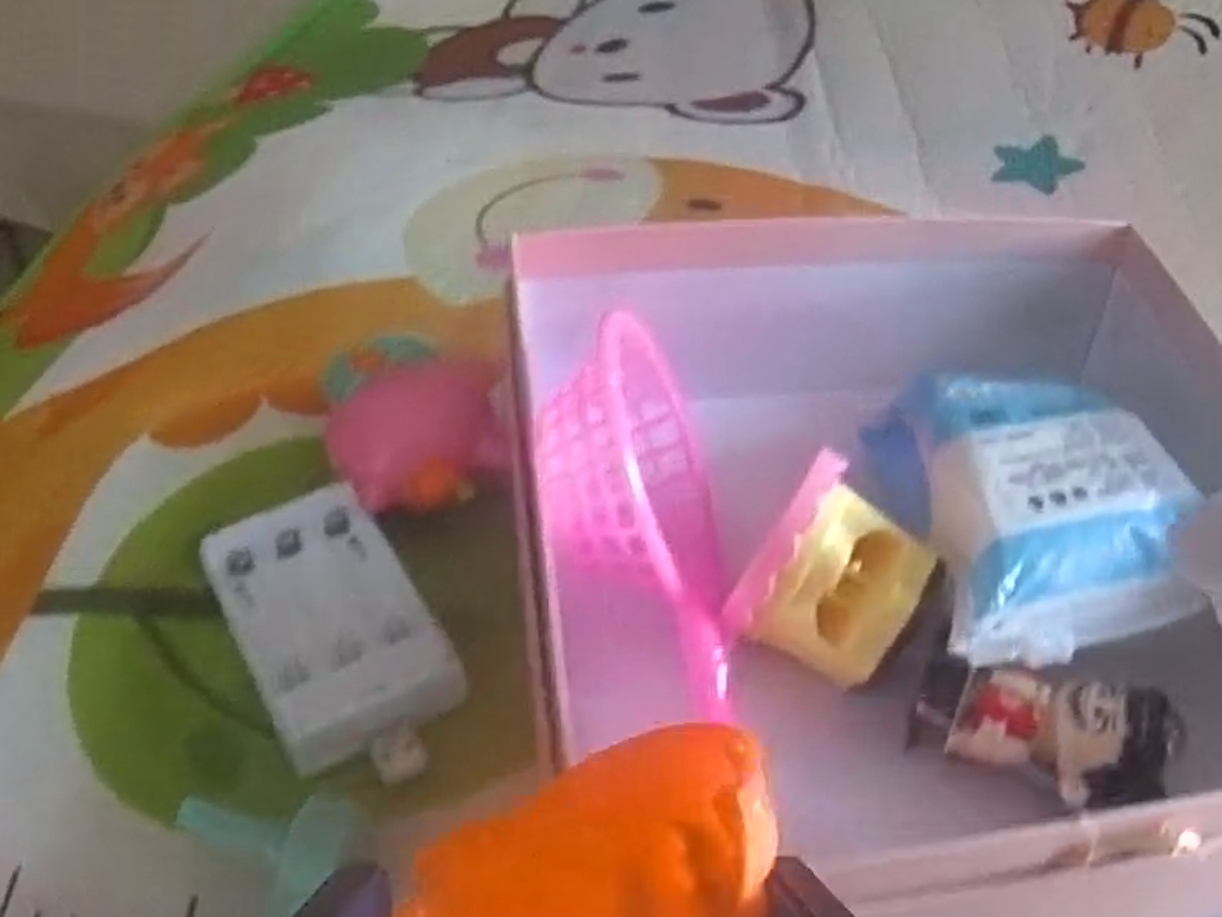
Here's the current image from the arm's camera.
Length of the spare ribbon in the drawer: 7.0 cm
What distance is there between the pink box at (1101, 868) and the item at (330, 621)?
Answer: Around 0.195 metres
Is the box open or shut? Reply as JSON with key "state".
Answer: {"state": "open"}
Camera-to-item at (330, 621) range?
Answer: Around 0.295 metres
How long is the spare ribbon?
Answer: 7.0 cm
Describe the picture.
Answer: A gripper holds an orange object near a box with assorted items in it, on a mat printed with cartoon animals, with more objects lying to the left.
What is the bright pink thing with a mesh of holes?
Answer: It looks like a toy plastic net with a handle.
I'm curious how wide the item at (330, 621) is.
Answer: Around 0.049 metres
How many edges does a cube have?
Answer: A cube has twelve edges.
